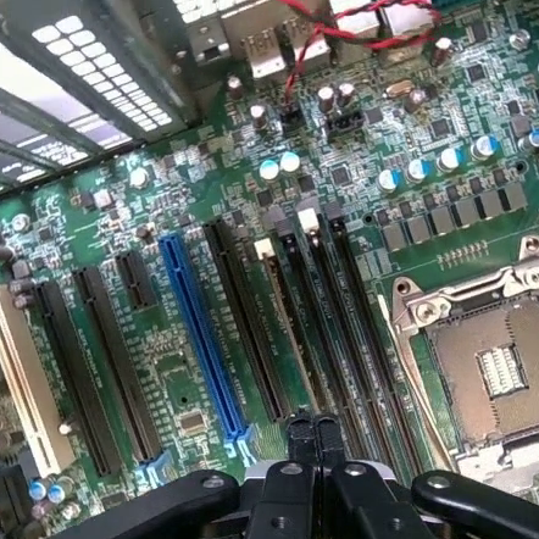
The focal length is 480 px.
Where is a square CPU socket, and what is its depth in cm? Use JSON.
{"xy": [501, 371], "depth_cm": 20.3}
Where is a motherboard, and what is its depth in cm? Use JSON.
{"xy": [355, 249], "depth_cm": 20.6}
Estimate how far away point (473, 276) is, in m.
0.20
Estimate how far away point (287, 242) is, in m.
0.20
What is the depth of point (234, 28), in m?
0.18
